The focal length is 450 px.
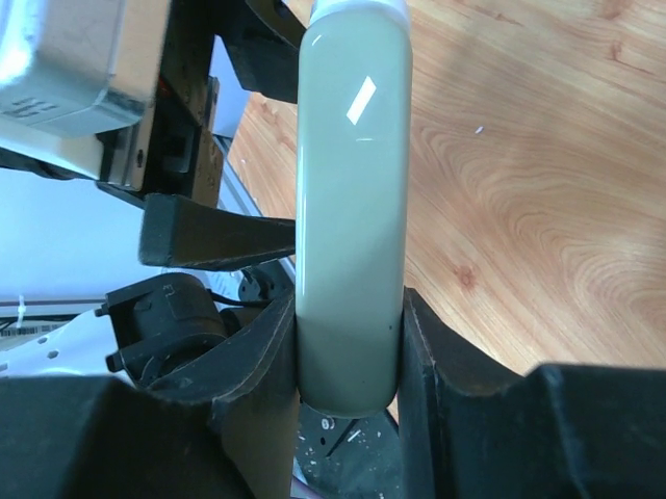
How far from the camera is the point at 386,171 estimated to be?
0.353 ft

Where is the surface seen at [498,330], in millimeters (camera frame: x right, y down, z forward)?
(96, 47, 255)

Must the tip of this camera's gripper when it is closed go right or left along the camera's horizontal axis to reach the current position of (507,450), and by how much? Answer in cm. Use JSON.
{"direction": "right", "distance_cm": 2.0}

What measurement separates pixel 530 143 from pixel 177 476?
246 millimetres

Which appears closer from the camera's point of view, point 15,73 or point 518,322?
point 15,73

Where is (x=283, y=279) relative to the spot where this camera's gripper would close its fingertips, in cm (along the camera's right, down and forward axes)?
(-4.5, 1.1, 27.2)

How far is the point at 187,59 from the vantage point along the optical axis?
0.159 metres

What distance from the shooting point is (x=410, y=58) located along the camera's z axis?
0.349 ft

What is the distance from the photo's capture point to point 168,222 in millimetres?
135

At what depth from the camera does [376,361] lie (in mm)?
117

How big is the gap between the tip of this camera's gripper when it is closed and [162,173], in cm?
8.4

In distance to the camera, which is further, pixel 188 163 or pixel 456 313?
pixel 456 313

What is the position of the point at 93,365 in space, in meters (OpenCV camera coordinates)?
(-0.153, 0.074, 0.289)

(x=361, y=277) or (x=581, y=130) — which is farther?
(x=581, y=130)

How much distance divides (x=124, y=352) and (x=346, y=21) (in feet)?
0.848

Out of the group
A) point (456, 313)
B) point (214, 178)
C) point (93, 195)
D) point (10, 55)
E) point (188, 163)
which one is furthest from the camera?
point (93, 195)

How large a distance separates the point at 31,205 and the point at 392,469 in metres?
0.498

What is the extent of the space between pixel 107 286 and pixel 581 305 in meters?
0.604

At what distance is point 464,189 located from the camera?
0.909 feet

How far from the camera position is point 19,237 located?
54.7 cm

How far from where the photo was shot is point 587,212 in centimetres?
22.0

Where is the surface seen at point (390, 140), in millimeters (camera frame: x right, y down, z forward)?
(14, -26, 106)

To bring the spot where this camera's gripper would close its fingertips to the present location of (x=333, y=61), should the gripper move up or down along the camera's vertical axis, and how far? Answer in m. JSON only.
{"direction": "up", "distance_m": 0.061}

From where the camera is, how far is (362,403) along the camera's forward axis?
0.120m

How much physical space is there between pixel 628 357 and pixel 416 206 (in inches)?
6.06

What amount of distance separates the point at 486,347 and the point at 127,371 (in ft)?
0.727

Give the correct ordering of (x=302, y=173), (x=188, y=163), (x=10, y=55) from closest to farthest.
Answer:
(x=10, y=55) < (x=302, y=173) < (x=188, y=163)
